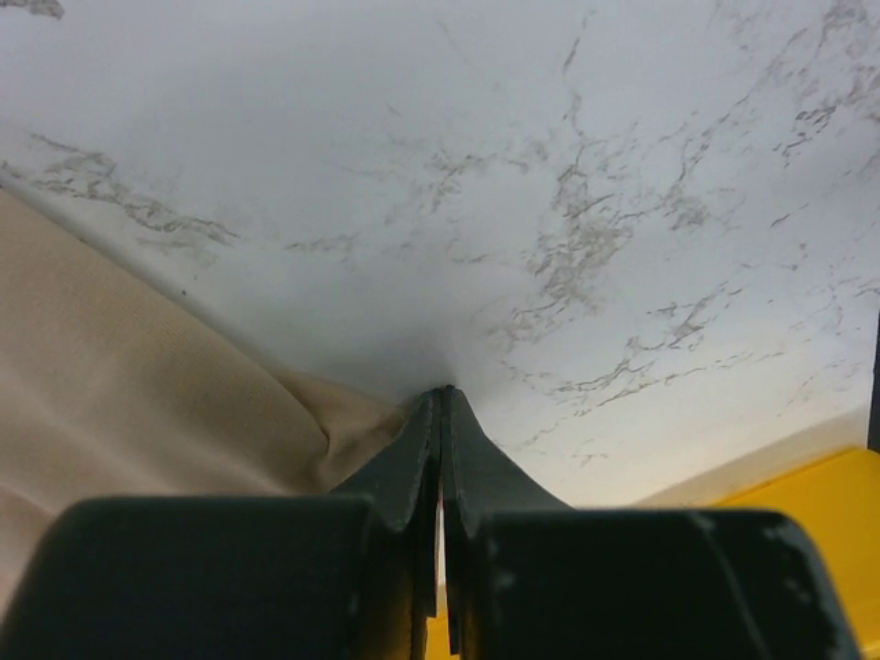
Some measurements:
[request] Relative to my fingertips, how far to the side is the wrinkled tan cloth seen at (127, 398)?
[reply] left by 7.1 cm
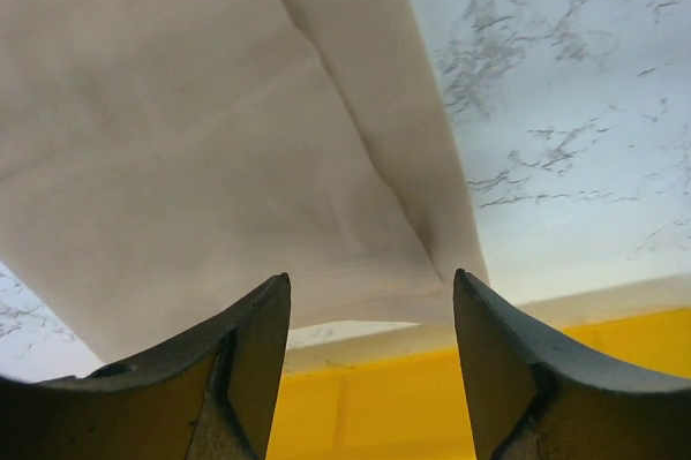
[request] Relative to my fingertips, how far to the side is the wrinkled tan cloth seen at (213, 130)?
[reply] left by 5.4 cm
